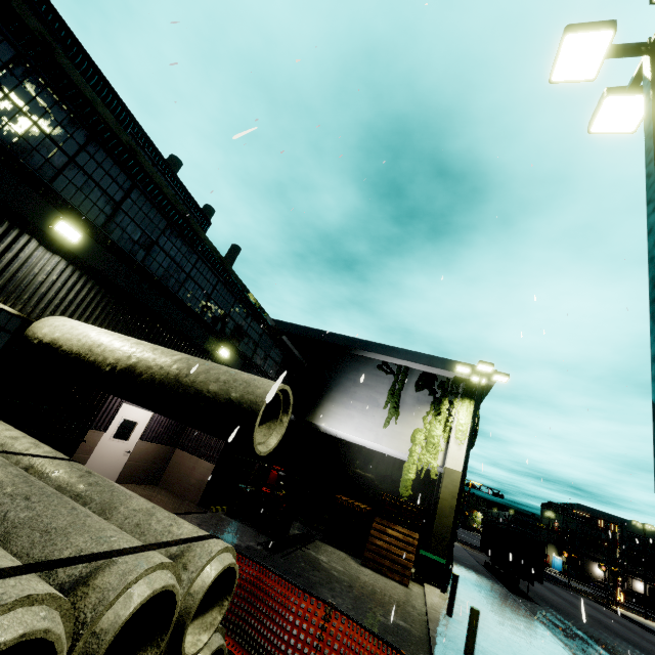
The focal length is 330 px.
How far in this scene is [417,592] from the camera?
12602 mm

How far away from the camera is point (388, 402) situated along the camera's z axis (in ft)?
64.1

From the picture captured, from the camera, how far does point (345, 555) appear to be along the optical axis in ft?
45.9

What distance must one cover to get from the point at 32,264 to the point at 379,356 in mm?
17074

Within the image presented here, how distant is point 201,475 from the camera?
12.9m

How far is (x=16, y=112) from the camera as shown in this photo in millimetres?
5629

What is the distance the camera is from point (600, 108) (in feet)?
18.1

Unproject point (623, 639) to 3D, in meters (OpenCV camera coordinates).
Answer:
(18.70, 19.67, 20.67)

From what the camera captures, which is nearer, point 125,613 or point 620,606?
point 125,613

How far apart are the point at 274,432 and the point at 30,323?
5.38 metres

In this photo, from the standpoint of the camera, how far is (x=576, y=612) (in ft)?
79.4

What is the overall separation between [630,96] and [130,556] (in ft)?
29.3

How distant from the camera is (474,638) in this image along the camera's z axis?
7301 mm

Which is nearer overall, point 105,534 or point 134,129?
point 105,534

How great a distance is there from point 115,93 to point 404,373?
58.9ft

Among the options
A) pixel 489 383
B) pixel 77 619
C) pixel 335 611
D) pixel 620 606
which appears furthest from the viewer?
pixel 620 606

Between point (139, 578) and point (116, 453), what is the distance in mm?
10505

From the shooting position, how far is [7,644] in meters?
1.61

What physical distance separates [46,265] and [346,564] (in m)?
13.6

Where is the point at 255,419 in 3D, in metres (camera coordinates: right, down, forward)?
(-0.97, 1.24, 4.42)

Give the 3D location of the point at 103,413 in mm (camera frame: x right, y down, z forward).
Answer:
(-7026, 2717, 10289)

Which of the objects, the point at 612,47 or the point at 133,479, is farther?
the point at 133,479

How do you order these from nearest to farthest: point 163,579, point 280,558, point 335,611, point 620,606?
point 163,579
point 335,611
point 280,558
point 620,606
